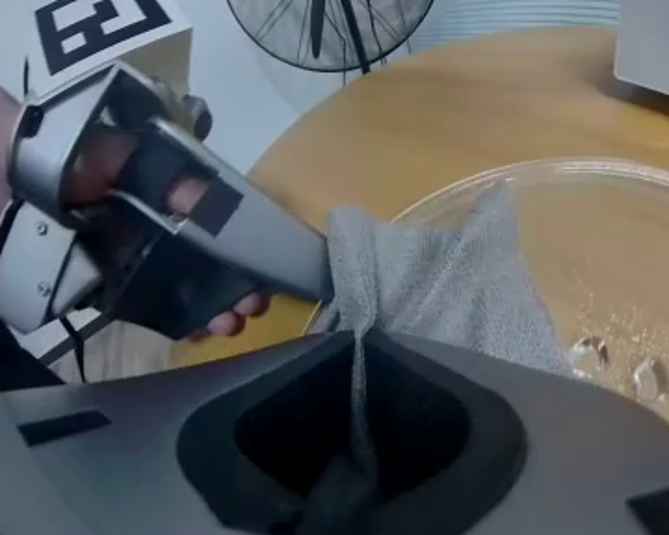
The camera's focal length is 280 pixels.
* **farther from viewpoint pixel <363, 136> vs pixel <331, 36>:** Pixel <331, 36>
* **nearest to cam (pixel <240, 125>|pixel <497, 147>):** Pixel <497, 147>
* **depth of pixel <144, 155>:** 0.091 meters
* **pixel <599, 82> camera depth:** 0.185 meters
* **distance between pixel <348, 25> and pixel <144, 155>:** 1.029 meters
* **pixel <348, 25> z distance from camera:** 0.740 meters
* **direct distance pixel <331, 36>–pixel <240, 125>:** 0.574 meters
